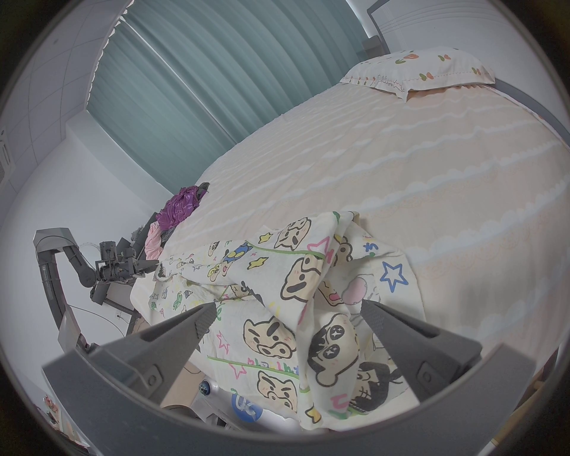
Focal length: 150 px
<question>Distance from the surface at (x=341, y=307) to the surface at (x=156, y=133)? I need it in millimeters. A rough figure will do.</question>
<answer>2518</answer>
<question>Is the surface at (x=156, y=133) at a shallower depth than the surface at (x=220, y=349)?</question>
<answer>No</answer>
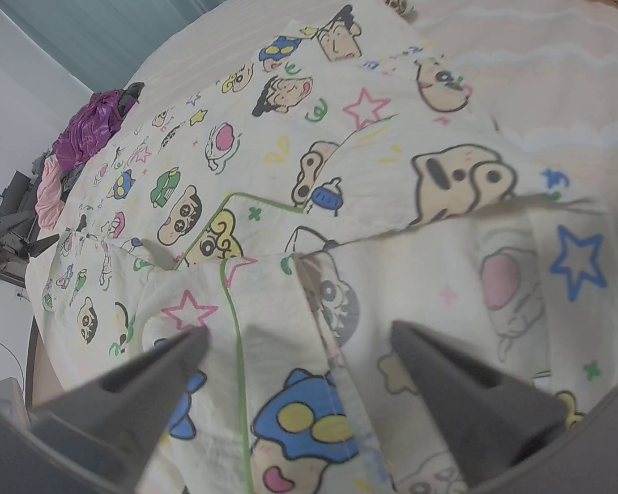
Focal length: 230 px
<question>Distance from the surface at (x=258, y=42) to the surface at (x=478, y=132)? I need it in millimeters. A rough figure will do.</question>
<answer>328</answer>
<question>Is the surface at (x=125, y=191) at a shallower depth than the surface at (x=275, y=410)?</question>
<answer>No</answer>
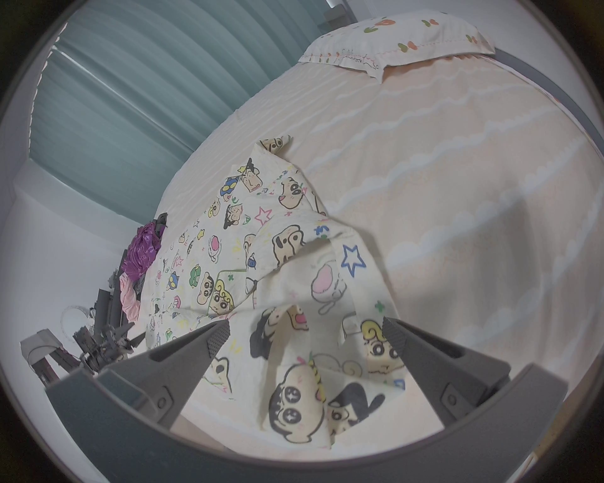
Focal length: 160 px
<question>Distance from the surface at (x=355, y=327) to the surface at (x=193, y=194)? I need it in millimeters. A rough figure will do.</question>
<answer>601</answer>
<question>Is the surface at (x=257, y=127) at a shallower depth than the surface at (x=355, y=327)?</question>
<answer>No</answer>
